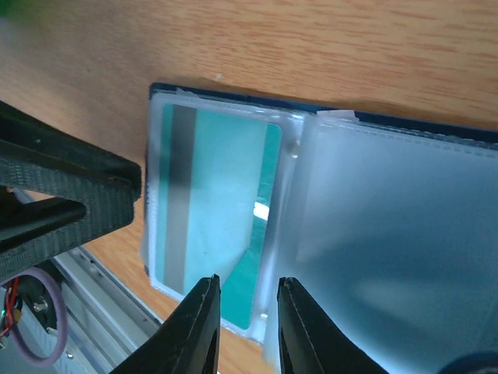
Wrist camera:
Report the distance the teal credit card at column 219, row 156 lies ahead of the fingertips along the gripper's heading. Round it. 4 cm
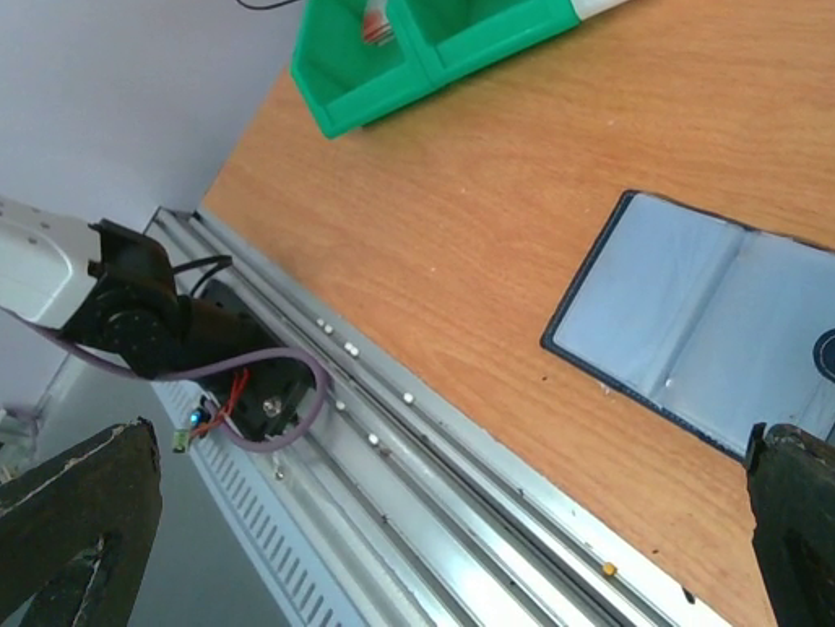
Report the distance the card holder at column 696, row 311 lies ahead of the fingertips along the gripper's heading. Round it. 19 cm
